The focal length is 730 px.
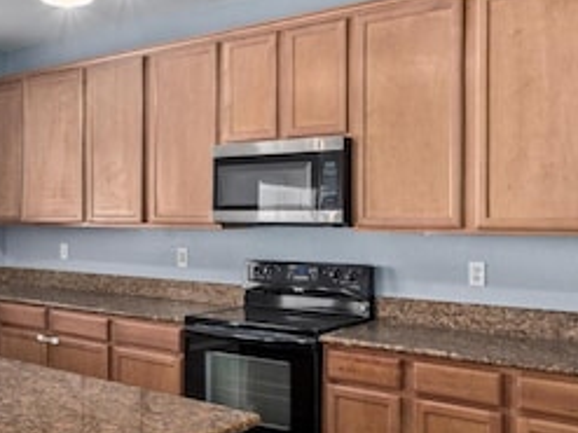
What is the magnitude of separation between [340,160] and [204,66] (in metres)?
1.01

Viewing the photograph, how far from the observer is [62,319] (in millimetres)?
4244

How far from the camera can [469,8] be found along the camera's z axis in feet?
11.1

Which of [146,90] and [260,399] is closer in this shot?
[260,399]

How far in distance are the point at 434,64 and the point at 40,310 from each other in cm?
264

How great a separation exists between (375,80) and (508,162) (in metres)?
0.71

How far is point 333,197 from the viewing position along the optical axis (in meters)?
3.65

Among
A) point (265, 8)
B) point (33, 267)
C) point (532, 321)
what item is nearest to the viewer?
point (532, 321)

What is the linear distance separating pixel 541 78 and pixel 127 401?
2161 mm

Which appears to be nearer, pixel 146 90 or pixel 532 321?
pixel 532 321

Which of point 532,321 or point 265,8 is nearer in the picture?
point 532,321

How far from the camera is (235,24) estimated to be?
14.4 feet

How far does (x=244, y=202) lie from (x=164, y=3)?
1.40 meters

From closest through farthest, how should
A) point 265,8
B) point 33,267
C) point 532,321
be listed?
point 532,321, point 265,8, point 33,267

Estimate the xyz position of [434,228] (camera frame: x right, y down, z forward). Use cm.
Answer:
(61, 5, 347)

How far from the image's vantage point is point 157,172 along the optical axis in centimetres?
427

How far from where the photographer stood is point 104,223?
4.50 metres

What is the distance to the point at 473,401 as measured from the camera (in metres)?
3.10

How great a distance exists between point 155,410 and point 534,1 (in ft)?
7.58

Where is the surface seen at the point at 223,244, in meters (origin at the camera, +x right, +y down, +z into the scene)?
(-0.41, 0.17, 4.44)

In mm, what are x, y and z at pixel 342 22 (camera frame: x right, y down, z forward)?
(233, -939, 3673)

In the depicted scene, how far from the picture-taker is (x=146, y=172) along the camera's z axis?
4331mm

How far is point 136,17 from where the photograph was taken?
4.66 meters
